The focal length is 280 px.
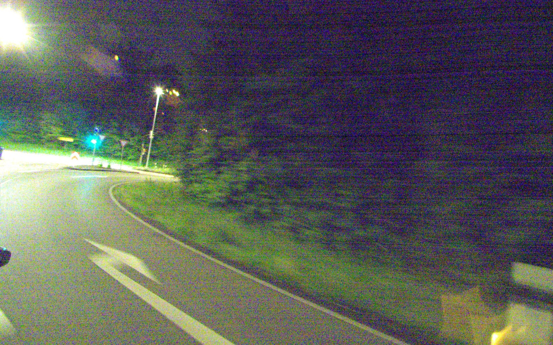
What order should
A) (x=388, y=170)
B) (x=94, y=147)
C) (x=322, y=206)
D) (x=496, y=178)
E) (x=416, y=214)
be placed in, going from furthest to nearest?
(x=94, y=147), (x=388, y=170), (x=322, y=206), (x=416, y=214), (x=496, y=178)

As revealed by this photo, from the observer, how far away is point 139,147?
53104 millimetres

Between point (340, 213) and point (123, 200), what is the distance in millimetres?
8400

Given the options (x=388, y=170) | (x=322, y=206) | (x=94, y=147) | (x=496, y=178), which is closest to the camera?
(x=496, y=178)

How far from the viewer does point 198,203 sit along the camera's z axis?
1439 centimetres

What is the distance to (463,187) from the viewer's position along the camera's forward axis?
6.66 meters

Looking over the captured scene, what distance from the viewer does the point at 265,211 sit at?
9.13m

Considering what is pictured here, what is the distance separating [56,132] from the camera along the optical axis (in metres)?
46.8

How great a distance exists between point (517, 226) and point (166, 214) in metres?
8.78

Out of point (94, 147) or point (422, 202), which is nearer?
point (422, 202)

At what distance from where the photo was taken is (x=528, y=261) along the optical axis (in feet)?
17.0

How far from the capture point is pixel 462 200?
6.59 meters

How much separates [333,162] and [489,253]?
4711 mm

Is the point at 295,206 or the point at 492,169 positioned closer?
the point at 492,169

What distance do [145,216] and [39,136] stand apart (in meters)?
54.1

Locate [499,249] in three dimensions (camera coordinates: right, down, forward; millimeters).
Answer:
(4361, 1312, 5594)

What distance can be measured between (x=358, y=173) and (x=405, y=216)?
202 cm

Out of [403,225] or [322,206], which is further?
[322,206]

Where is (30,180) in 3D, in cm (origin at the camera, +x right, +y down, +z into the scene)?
(-1136, -1, 1304)

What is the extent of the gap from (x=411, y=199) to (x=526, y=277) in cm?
324

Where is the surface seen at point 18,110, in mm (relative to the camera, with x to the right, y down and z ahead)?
(-43801, -11390, 48042)

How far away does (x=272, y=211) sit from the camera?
927 cm

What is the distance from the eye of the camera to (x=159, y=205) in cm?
1065
